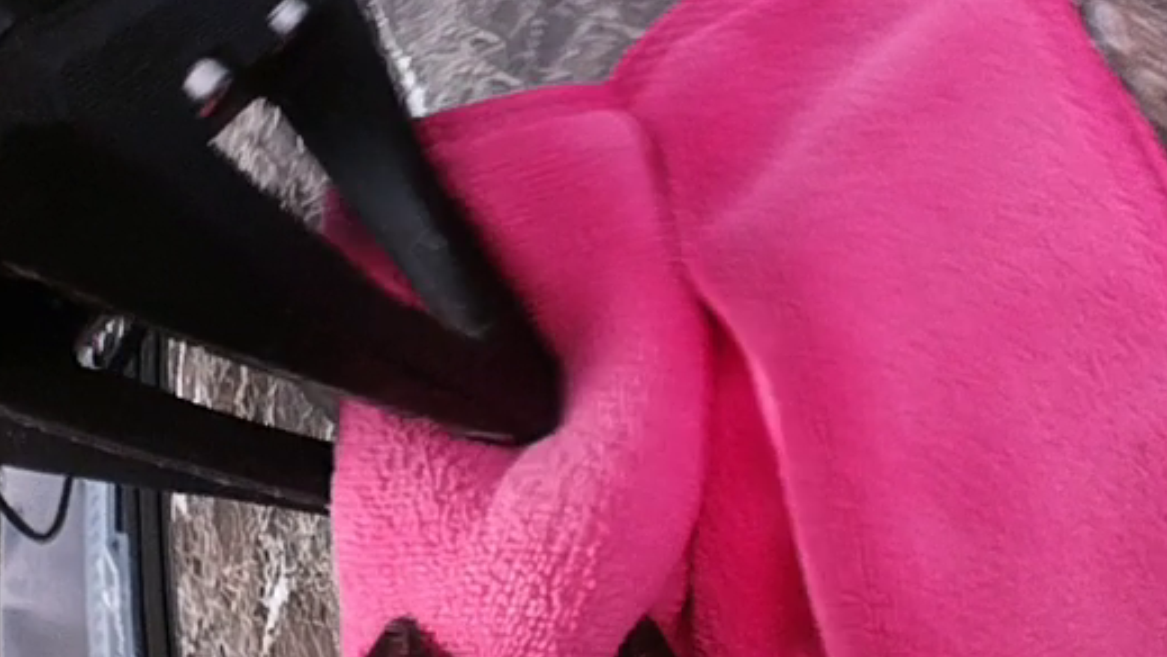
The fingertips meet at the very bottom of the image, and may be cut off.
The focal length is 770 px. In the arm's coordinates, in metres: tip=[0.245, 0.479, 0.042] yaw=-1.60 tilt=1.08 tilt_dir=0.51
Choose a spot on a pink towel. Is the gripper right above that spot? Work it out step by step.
Pink towel: at (880, 284)
Going straight down, the gripper lands at: (519, 654)
Gap right in the image ≈ 0.048 m
Gap up in the image ≈ 0.045 m
Image right, in the arm's axes = (cos(yaw), sin(yaw)) = (cos(-1.60), sin(-1.60)) = (-0.029, -1.000)
Image up, in the arm's axes = (-sin(yaw), cos(yaw)) = (1.000, -0.029)
Move = gap right * image right + gap up * image up = 0.048 * (-0.029, -1.000) + 0.045 * (1.000, -0.029) = (0.044, -0.049) m
Goal = tip + move = (0.245, 0.479) + (0.044, -0.049) = (0.289, 0.430) m
Length of the move = sqrt(0.044^2 + (-0.049)^2) = 0.066 m
Lined up (within 0.02 m)? 0.066 >= 0.02, so no
